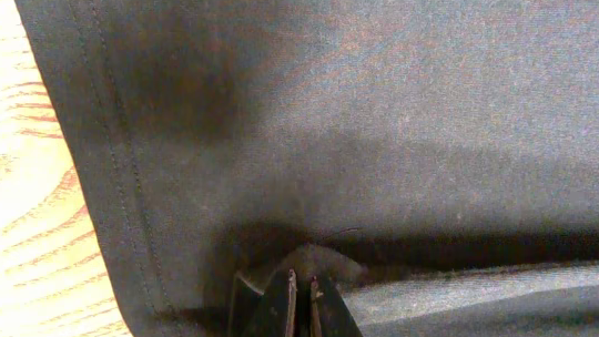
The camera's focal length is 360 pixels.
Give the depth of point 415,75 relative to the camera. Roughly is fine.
About 5 inches

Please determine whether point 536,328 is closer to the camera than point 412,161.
No

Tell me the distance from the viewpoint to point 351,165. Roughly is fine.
About 5 inches

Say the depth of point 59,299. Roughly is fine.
About 6 inches

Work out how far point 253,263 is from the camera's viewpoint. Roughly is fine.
About 6 inches

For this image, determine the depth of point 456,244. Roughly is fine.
About 6 inches

